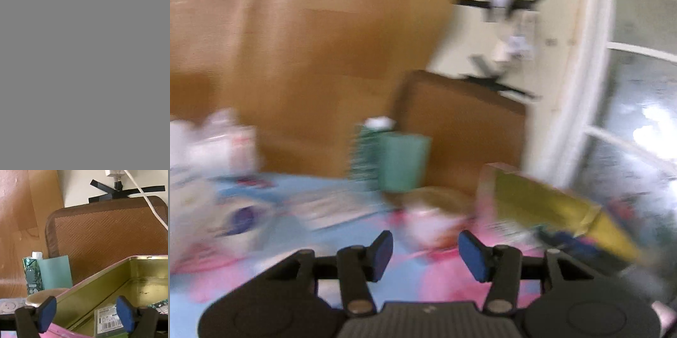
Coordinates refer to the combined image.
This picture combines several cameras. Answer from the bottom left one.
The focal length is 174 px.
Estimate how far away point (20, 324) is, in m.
0.074
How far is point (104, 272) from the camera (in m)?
0.322
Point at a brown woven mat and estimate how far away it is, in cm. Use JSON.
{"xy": [108, 230], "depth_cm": 45.1}
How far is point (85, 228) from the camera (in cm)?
45.8
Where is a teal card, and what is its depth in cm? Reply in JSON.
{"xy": [55, 272], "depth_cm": 41.9}
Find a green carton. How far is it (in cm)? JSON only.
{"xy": [32, 275], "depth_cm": 43.6}
